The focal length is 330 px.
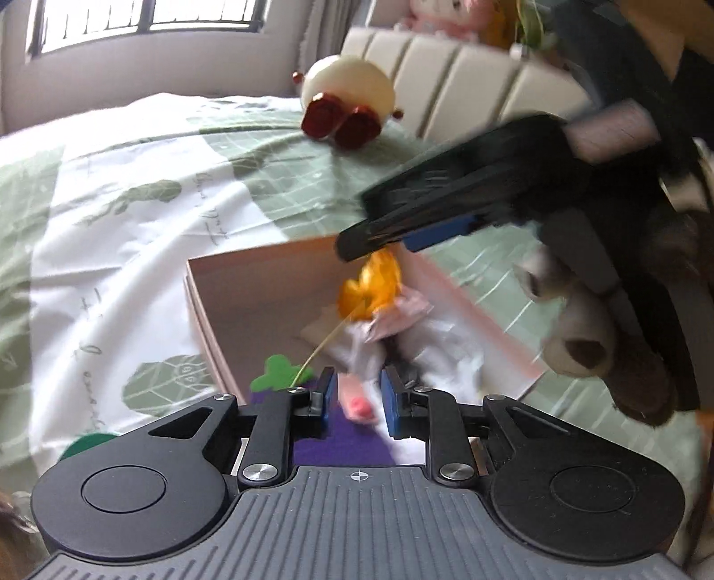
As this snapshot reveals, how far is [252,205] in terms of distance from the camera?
15.78 inches

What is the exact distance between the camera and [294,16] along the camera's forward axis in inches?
53.93

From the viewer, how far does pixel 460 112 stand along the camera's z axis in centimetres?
68.1

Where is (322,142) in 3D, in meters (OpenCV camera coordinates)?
(-0.078, -0.321, 0.649)

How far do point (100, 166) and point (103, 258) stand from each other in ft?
0.942

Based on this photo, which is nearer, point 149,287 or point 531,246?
point 149,287

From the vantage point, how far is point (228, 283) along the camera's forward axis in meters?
0.233

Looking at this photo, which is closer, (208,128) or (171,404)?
(171,404)

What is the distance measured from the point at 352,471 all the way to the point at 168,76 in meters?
1.986

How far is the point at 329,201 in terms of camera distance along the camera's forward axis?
1.452 ft

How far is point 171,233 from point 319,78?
20.07 inches

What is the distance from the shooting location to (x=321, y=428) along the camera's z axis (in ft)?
0.312

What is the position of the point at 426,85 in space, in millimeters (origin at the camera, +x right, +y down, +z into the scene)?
(174, -546, 739)

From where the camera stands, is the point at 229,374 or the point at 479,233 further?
the point at 479,233

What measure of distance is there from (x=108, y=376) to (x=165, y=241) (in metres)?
0.165

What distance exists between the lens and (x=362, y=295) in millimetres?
252

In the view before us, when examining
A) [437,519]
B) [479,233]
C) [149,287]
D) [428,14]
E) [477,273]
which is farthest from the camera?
[428,14]

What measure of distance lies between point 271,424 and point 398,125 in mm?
922

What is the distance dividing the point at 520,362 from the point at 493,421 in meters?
0.168

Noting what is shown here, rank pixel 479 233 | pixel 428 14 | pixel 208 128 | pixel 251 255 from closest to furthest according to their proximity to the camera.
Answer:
pixel 251 255 < pixel 479 233 < pixel 208 128 < pixel 428 14

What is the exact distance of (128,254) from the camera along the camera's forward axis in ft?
0.931

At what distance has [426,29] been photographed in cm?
90.4

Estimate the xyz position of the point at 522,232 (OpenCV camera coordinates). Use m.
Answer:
(0.294, -0.112, 0.547)
